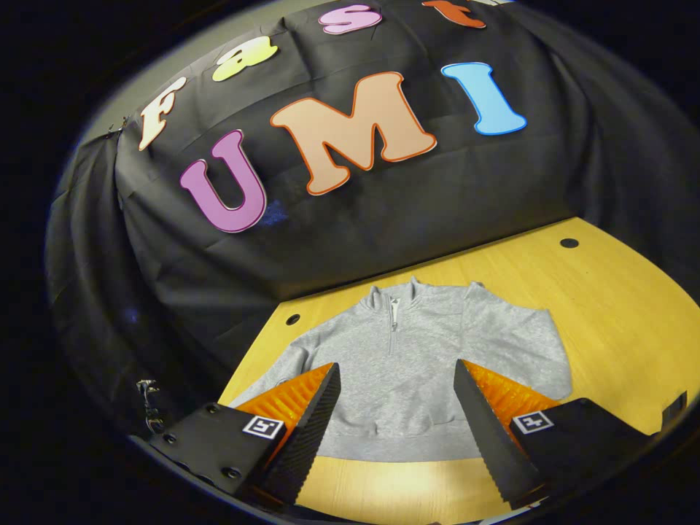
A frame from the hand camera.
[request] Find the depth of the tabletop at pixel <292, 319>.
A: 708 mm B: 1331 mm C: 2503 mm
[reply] A: 708 mm
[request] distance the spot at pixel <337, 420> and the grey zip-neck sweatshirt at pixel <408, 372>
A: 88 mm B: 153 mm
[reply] B: 153 mm
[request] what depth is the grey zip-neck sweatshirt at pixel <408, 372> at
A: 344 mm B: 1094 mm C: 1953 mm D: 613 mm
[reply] A: 344 mm
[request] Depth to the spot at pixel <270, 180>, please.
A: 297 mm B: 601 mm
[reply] B: 601 mm
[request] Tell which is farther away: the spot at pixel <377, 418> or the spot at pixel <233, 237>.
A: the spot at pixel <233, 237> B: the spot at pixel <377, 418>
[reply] A: the spot at pixel <233, 237>
